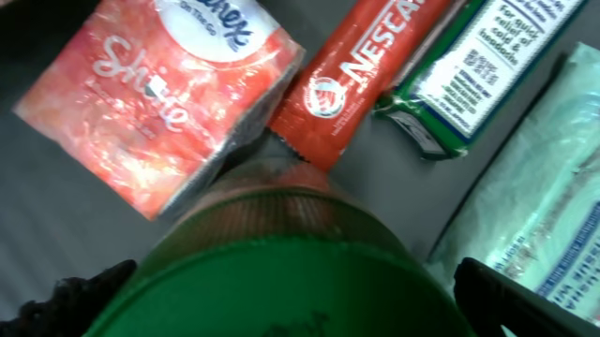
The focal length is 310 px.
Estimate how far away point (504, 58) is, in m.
0.096
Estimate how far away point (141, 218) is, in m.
0.121
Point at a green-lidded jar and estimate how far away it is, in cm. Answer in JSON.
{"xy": [277, 253], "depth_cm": 4.9}
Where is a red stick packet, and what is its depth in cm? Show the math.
Position in the image: (378, 36)
Edge pixels: (327, 42), (386, 85)
Size in pixels = sqrt((386 - 327)**2 + (85 - 42)**2) = 73 px
Physical size ~ 2.7 cm
Distance = focal length * physical size / size in pixels = 310 * 2.7 / 73 = 11.5 cm
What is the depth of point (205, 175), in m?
0.098
